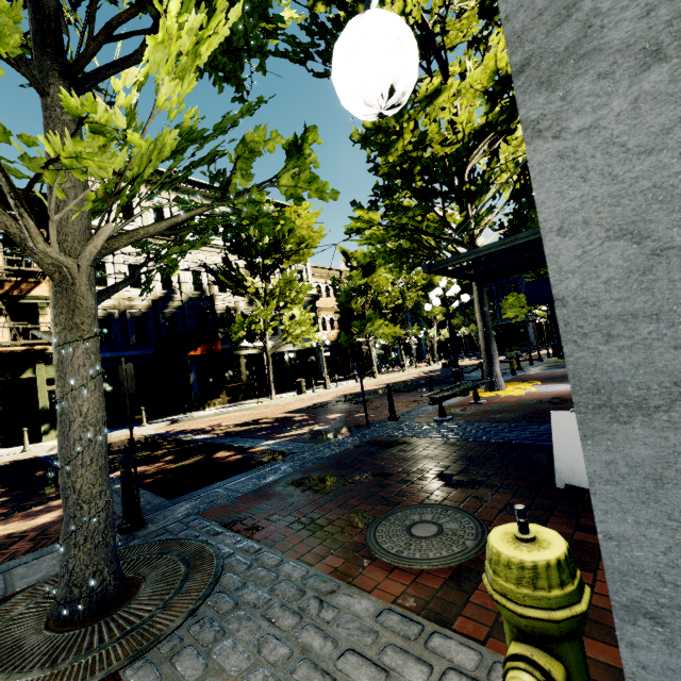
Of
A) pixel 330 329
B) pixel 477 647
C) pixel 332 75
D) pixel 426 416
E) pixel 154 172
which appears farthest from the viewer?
pixel 330 329

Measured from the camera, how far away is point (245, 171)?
130 inches

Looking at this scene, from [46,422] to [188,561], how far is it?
52.7 feet

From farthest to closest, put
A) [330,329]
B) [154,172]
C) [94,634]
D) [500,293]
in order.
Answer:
[500,293], [330,329], [154,172], [94,634]

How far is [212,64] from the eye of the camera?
357cm

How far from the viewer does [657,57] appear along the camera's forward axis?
638mm

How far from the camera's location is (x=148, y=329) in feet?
61.0

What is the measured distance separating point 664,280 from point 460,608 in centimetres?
233

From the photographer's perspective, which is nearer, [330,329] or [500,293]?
[330,329]

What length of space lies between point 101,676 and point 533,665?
2392 millimetres

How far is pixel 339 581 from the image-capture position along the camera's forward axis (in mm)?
2508

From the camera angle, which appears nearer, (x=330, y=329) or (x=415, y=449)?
(x=415, y=449)

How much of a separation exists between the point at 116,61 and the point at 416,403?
10.5m

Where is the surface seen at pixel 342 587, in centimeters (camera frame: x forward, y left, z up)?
(243, -1, -177)

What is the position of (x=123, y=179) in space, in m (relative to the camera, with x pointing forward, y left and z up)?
(2.02, 1.28, 0.95)

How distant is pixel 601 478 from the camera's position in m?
0.73

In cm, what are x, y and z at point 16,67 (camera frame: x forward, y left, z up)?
(268, 255, 215)

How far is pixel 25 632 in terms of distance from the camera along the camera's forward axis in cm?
244

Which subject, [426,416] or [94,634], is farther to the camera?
[426,416]

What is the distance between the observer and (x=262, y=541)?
131 inches

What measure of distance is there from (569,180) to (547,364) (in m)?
19.1

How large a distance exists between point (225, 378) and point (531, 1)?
22.2 m

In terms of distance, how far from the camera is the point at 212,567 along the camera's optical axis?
9.60ft
